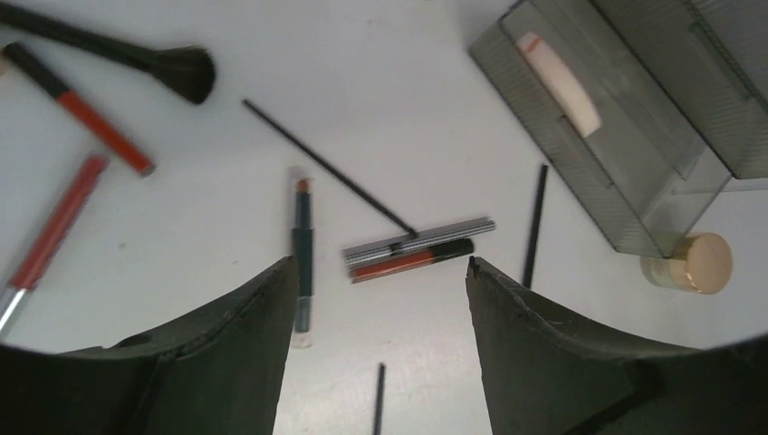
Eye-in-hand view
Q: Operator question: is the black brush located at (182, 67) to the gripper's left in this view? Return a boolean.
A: True
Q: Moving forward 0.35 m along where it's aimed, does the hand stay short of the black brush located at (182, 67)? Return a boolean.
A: False
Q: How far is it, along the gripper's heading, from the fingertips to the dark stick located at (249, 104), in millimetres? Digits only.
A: 161
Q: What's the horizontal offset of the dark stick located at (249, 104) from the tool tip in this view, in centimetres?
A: 9.7 to the left
